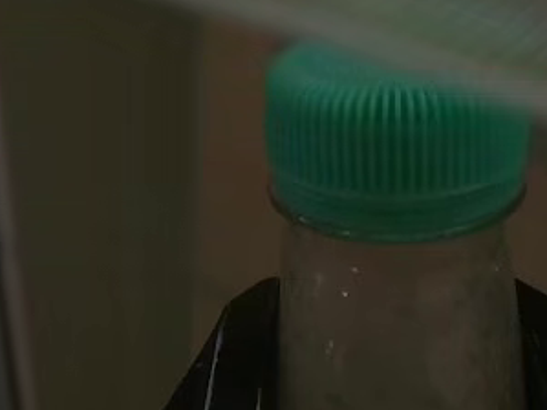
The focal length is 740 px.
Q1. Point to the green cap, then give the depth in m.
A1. (396, 138), 0.07 meters

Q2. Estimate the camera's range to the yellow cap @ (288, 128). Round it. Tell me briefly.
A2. I'd need a view that shows the yellow cap, and this one doesn't.

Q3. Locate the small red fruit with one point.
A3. I don't see the small red fruit anywhere in the frame.

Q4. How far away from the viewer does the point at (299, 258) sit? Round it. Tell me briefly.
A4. 0.08 meters.

